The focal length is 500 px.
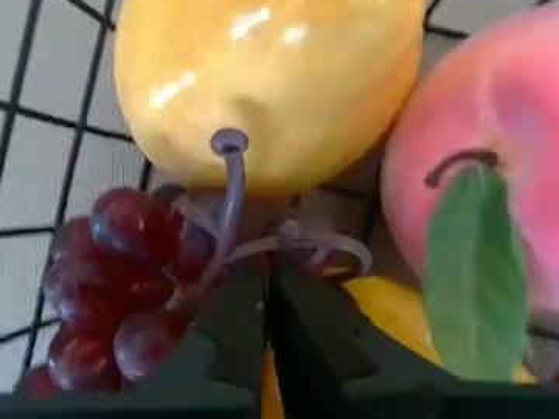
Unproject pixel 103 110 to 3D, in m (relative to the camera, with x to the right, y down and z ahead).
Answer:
(-0.057, -0.032, 0.156)

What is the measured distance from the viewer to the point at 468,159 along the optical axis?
0.373 ft

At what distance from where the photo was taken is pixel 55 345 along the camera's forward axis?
0.329 ft

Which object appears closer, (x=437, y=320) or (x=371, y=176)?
(x=437, y=320)

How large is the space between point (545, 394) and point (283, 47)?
0.07m

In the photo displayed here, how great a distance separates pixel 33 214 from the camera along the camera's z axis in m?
0.16

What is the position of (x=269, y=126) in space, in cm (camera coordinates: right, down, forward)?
(-0.2, -1.7, 10.6)

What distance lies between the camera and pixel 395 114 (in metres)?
0.13

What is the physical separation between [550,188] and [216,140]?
0.07 m

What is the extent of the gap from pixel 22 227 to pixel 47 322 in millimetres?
33

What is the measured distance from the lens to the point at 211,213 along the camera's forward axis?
4.34 inches

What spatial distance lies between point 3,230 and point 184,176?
0.07 metres

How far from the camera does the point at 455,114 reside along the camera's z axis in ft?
0.38

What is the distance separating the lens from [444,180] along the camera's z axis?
117 millimetres

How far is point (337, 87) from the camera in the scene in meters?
0.10

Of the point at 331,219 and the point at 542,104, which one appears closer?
the point at 542,104

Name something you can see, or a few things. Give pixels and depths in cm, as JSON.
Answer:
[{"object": "dark red grapes", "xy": [104, 294], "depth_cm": 10.2}, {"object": "yellow pear-shaped fruit", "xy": [266, 44], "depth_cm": 9.5}]
